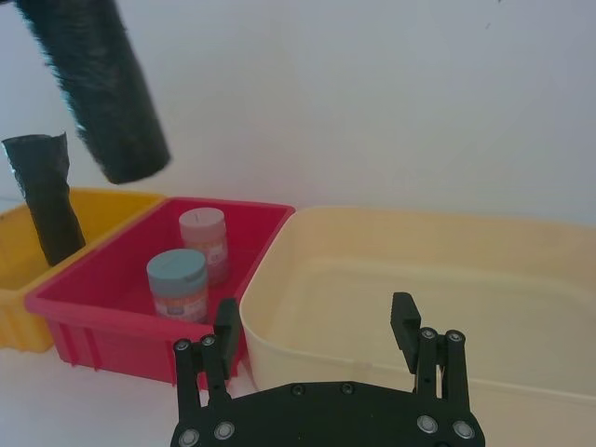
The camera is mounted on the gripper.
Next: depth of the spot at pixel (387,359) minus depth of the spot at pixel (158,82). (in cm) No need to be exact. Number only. -16
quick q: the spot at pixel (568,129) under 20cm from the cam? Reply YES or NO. NO.
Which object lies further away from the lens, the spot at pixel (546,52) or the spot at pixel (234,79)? spot at pixel (234,79)
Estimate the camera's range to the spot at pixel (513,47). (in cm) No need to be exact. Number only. 38
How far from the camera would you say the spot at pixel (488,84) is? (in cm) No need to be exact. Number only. 40
